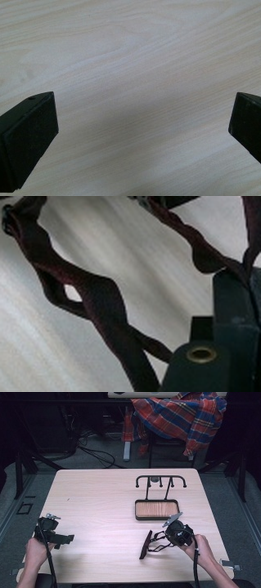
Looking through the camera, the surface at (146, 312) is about 161 millimeters away.
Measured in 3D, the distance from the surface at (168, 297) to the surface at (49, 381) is 60 millimeters.
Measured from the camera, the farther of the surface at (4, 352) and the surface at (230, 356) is the surface at (4, 352).
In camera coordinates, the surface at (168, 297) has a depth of 161 millimeters.
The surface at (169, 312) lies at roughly 160 millimeters from the camera.
